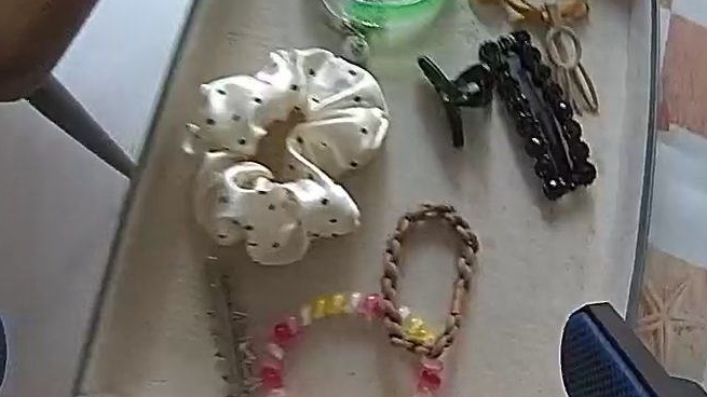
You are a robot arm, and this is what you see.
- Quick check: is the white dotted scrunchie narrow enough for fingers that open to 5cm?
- nope
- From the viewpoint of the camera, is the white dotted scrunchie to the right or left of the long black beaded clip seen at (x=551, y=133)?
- left
